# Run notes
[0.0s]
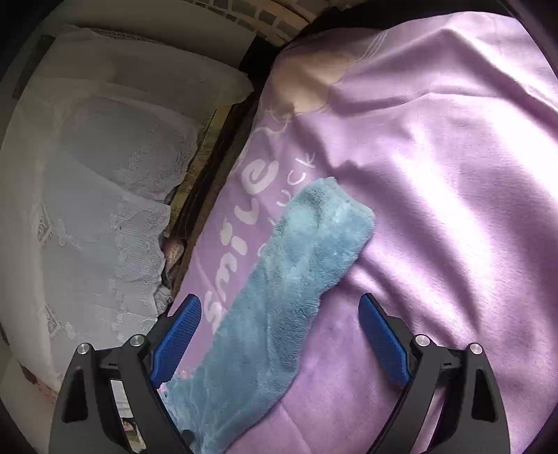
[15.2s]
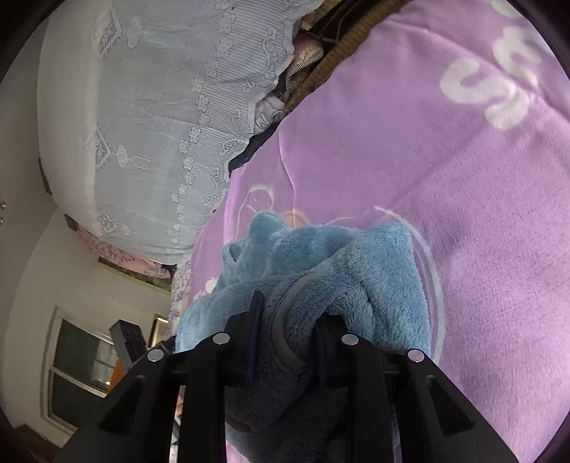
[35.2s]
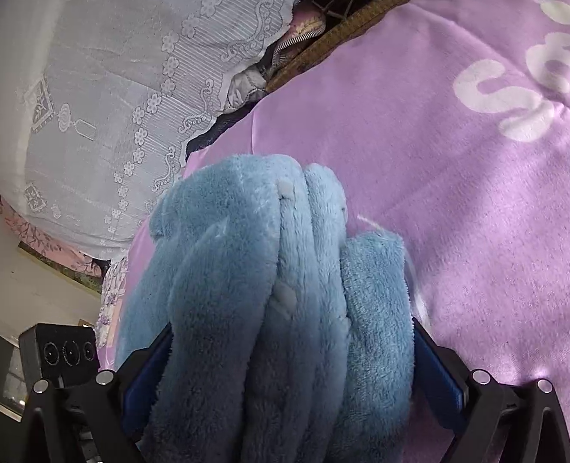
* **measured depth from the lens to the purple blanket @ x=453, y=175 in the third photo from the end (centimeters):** 9
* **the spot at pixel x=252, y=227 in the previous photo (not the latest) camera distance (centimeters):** 24
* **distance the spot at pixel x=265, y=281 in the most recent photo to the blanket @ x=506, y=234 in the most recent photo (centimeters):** 9
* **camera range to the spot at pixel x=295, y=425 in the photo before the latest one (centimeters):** 8
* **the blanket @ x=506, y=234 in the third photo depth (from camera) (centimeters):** 8
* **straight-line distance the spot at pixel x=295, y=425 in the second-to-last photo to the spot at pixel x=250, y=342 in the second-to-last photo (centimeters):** 5
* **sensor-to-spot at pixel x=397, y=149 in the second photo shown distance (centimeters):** 12
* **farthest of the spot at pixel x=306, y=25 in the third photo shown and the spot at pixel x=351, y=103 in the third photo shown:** spot at pixel x=306, y=25 in the third photo shown
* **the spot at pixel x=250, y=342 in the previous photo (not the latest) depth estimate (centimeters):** 8
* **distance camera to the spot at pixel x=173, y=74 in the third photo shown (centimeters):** 46
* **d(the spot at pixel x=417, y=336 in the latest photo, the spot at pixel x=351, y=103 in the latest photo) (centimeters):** 17
